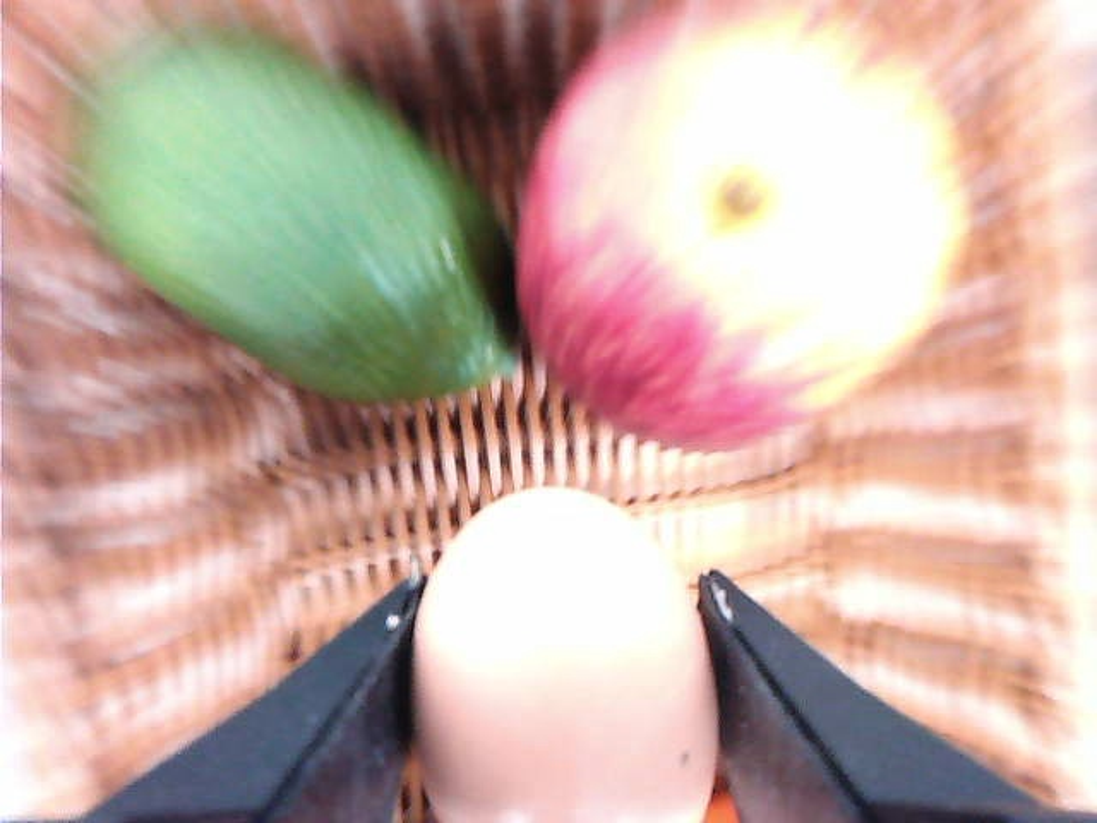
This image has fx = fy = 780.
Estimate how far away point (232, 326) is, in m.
0.135
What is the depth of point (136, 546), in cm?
14.8
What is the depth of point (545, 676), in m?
0.097
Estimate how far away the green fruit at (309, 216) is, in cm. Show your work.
True size ≈ 4.8 cm
Edge pixels: (228, 339), (381, 107)
Size in the image = sqrt((381 - 228)^2 + (339 - 107)^2) = 278 px
Depth = focal length * true size / size in the image = 780 * 4.8 / 278 = 13.5 cm
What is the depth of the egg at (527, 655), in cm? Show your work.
True size ≈ 4.0 cm
Edge pixels: (413, 655), (708, 655)
Size in the image = 708 - 413 = 295 px
Depth = focal length * true size / size in the image = 780 * 4.0 / 295 = 10.6 cm
